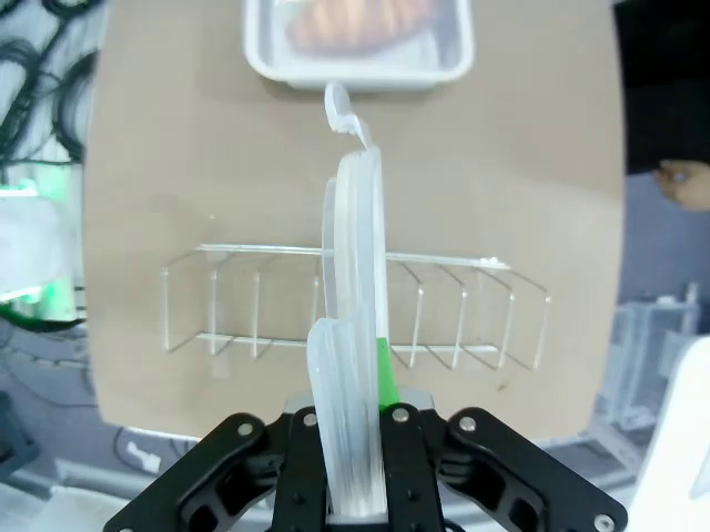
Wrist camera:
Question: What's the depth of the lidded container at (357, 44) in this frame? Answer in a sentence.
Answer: Measured from the camera, the lidded container at (357, 44) is 34.9 cm away.

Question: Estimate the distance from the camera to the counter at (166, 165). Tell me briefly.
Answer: The depth of the counter at (166, 165) is 35.5 cm.

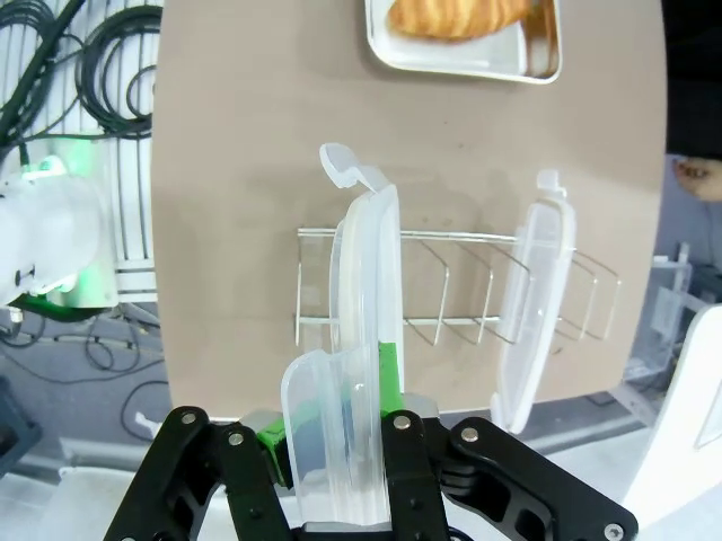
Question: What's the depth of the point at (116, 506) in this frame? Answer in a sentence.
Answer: Measured from the camera, the point at (116, 506) is 118.4 cm away.

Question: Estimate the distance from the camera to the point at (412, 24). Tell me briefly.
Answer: The depth of the point at (412, 24) is 31.3 cm.

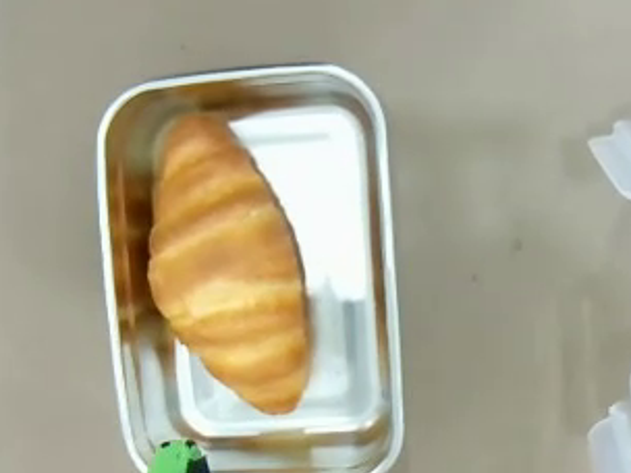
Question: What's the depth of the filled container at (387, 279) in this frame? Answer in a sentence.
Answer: Measured from the camera, the filled container at (387, 279) is 35.3 cm away.

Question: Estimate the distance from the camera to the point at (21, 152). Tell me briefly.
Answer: The depth of the point at (21, 152) is 39.1 cm.

